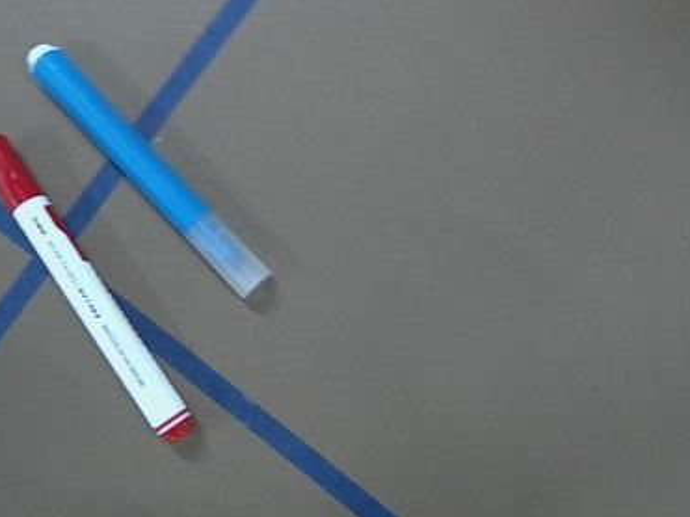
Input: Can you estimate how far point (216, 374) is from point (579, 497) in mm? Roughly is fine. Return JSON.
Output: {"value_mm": 150}
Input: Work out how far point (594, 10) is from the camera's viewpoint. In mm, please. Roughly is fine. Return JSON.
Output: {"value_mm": 348}
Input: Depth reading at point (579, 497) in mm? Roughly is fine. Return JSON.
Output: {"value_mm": 335}
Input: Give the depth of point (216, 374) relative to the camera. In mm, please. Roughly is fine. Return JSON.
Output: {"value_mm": 343}
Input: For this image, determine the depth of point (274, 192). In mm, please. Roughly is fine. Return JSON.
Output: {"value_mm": 347}
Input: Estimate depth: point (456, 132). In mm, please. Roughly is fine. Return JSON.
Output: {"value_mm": 346}
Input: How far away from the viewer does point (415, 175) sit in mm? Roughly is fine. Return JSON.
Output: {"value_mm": 346}
